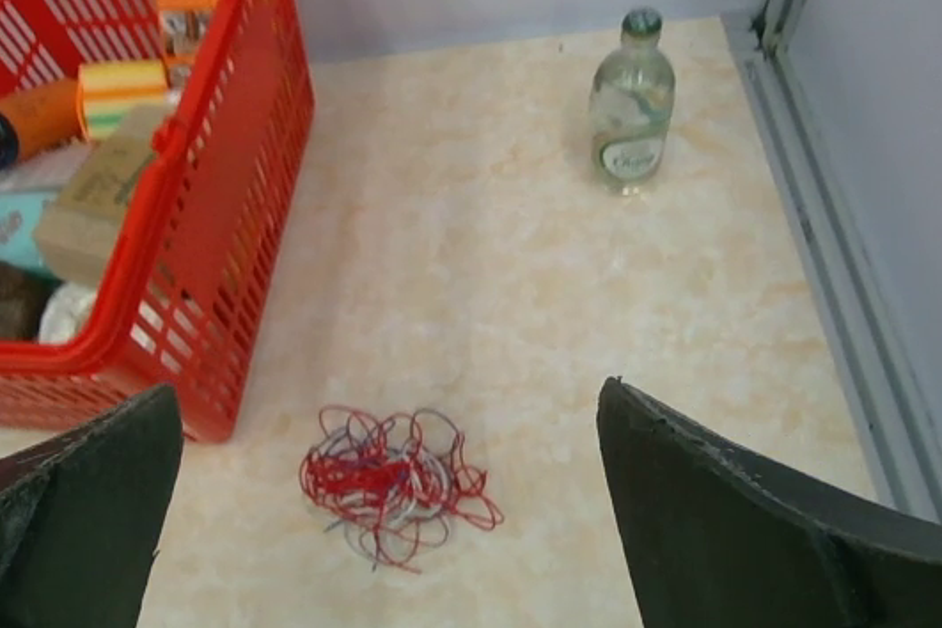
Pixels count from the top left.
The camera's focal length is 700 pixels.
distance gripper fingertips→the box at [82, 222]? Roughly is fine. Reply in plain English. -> From the end effector fingertips to the box at [82, 222] it is 42 cm.
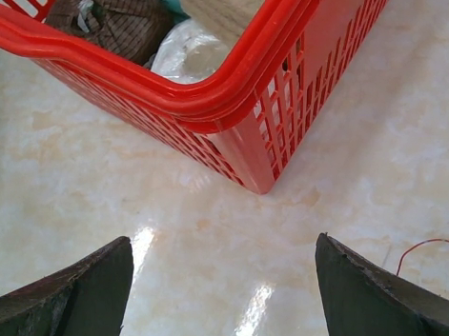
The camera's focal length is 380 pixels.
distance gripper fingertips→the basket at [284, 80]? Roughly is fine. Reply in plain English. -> From the end effector fingertips to the basket at [284, 80] it is 12 cm.
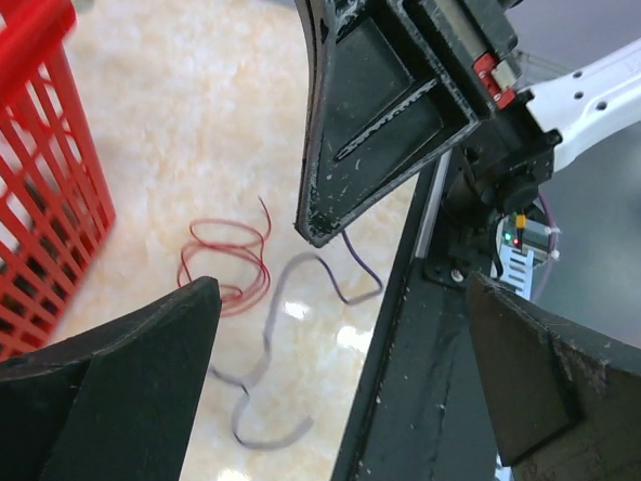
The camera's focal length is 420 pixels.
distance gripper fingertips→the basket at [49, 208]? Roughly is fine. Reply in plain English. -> From the end effector fingertips to the basket at [49, 208] it is 25 cm.
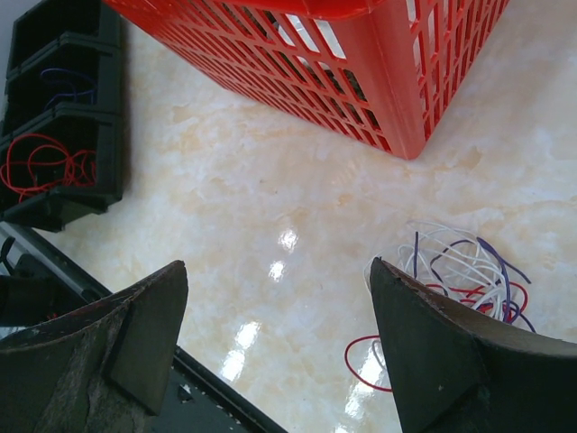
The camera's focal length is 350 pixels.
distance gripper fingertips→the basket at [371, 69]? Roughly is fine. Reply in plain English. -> From the end effector fingertips to the basket at [371, 69] it is 10 cm.
